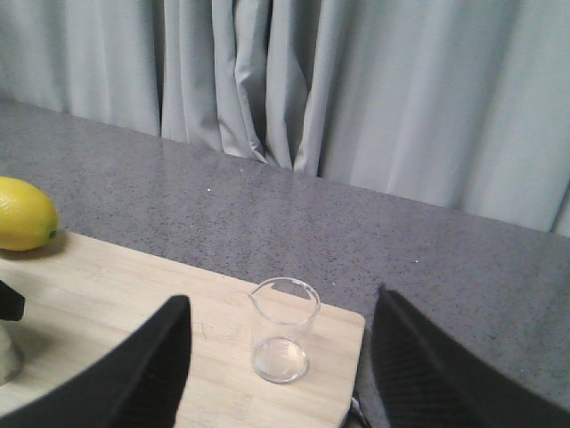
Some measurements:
Input: how much to nudge the hand left or right for the lemon
No need to be exact.
Output: left 23 centimeters
Input: How far away along the pointing direction is the lemon from the gripper fingertips? No need to be exact.
Output: ~26 centimeters
